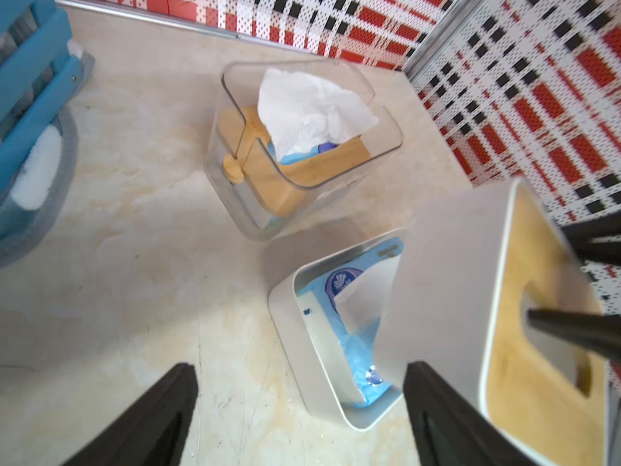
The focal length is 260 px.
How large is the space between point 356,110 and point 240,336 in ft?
0.769

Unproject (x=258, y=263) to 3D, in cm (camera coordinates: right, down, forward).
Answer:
(-5.5, 2.9, 27.1)

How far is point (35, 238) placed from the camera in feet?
0.606

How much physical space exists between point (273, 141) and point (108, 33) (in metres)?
0.245

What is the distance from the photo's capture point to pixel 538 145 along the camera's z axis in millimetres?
551

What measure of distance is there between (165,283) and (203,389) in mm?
87

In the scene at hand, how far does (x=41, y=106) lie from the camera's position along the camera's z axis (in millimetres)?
199

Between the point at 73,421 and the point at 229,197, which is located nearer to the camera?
the point at 73,421

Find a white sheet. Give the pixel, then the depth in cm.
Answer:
[309,109], 26.4 cm

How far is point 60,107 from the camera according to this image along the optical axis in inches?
8.65

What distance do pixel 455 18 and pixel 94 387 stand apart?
0.840 meters

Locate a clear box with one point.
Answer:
(309, 202)

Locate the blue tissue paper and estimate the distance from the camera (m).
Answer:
(361, 355), 0.214 m

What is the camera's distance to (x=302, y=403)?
0.240 meters

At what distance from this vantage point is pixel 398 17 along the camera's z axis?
0.553 metres

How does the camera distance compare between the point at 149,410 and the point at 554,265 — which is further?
the point at 554,265

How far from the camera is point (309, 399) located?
22.9 cm

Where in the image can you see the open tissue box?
(296, 334)

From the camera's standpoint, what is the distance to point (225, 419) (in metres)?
0.205

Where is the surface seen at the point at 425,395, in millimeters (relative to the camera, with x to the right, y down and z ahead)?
(36, 48, 84)

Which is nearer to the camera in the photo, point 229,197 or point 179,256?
point 179,256
